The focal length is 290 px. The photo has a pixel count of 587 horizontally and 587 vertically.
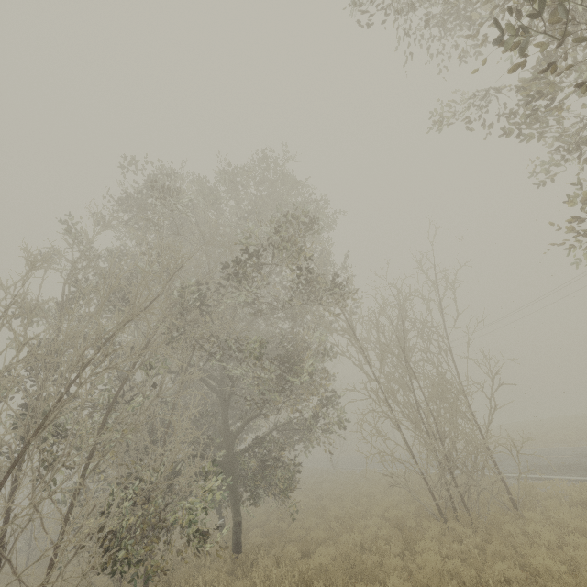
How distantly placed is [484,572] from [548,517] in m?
4.22

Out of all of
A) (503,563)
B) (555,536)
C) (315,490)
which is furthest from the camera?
(315,490)

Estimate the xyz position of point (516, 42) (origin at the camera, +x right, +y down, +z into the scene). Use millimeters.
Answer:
(2461, -2764, 3234)

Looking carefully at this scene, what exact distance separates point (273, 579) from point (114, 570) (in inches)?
158

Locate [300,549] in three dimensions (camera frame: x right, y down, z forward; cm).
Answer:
(24, 891, 1020)

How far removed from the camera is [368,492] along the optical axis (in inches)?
631

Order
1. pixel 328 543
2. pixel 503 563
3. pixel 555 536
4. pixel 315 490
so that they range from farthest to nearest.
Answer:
pixel 315 490 > pixel 328 543 > pixel 555 536 > pixel 503 563

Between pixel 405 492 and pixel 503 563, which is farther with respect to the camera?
pixel 405 492

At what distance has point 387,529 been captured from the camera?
1026cm

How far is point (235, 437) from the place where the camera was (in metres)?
12.5

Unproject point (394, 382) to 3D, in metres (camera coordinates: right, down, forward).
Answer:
(4.54, 4.00, 13.14)

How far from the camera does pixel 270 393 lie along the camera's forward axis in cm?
1069

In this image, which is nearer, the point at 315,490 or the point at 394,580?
the point at 394,580

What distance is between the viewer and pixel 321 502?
16.9 m

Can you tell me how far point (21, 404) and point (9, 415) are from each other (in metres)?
1.69

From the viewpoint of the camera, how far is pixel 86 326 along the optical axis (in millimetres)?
8586

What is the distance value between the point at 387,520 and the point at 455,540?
3151 millimetres

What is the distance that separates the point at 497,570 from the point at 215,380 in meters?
10.8

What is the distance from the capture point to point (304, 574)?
7770 mm

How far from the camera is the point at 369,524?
11.7 metres

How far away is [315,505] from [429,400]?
34.5 feet

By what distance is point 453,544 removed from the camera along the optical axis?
8.33m
